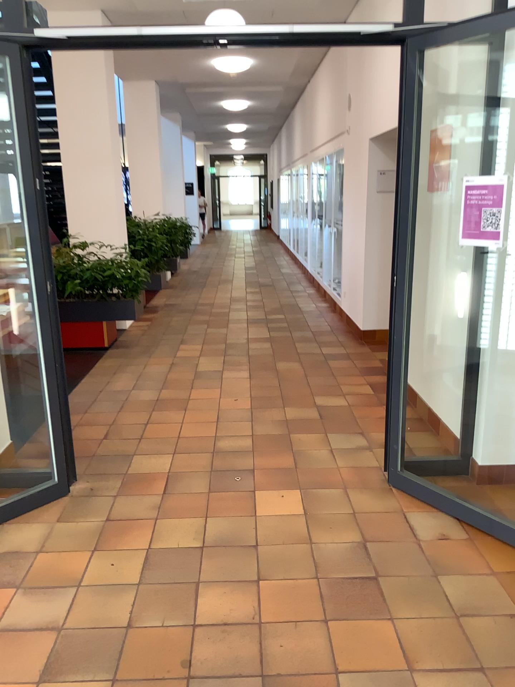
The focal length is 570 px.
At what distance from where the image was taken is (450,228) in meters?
3.79

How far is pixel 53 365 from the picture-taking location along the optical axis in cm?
312

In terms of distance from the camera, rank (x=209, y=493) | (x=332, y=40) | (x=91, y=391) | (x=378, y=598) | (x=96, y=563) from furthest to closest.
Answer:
(x=91, y=391)
(x=209, y=493)
(x=332, y=40)
(x=96, y=563)
(x=378, y=598)

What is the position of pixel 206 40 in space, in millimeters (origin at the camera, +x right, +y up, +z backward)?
(-238, 1412, -2729)

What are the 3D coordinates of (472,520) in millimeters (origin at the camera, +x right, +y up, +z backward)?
(1032, -884, -2734)

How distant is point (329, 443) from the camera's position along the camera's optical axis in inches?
146

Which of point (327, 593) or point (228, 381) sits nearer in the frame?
point (327, 593)

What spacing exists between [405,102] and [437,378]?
6.36 feet

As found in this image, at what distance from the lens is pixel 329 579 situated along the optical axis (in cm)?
240

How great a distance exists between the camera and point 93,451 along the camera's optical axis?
3623 millimetres

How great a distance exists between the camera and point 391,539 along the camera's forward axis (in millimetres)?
2666

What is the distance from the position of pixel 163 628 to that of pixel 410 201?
7.74 ft

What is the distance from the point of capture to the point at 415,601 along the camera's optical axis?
2.27 meters

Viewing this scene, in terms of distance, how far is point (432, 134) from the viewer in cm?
377

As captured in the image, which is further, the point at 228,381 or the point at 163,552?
the point at 228,381

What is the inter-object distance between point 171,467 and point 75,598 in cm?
114

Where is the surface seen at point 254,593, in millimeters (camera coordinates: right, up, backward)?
(-6, -1046, -2324)

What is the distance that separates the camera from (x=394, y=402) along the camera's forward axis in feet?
10.4

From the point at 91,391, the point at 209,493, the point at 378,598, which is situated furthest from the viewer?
the point at 91,391

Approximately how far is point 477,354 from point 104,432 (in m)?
2.44

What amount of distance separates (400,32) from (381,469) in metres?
2.29

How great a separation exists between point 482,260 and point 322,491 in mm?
1476
